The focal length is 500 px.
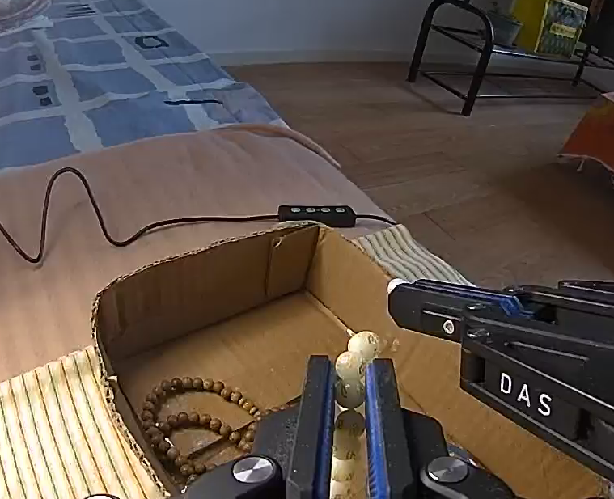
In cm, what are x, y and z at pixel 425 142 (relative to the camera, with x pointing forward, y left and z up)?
(145.8, -35.7, 32.4)

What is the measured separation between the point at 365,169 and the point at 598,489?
110.9 centimetres

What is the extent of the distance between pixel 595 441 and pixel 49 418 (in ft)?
0.915

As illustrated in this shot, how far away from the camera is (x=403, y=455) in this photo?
8.6 centimetres

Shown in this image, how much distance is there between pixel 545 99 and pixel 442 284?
2367 mm

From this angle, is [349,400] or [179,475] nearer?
[349,400]

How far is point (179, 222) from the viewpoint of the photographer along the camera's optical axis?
0.423 m

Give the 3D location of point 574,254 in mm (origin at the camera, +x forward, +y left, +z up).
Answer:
(1116, -663, -13)

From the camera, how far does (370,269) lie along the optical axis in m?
0.317

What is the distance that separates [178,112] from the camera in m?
0.620

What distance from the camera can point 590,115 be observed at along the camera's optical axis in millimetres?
1359

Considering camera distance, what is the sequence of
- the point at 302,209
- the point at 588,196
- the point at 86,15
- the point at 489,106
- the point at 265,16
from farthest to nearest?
the point at 489,106 → the point at 265,16 → the point at 588,196 → the point at 86,15 → the point at 302,209

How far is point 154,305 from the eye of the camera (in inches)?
11.43

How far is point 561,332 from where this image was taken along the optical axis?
0.129 m

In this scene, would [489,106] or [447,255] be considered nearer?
[447,255]

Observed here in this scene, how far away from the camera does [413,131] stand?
1516 mm

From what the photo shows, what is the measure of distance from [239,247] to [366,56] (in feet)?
6.328

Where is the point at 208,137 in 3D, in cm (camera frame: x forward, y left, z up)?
(55.3, 11.3, 12.7)

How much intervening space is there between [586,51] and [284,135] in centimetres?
213.9

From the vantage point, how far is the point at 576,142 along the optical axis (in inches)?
56.18

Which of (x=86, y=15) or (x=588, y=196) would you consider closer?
(x=86, y=15)

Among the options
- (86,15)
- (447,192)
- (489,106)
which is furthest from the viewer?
(489,106)

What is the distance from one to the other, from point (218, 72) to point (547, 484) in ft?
2.425
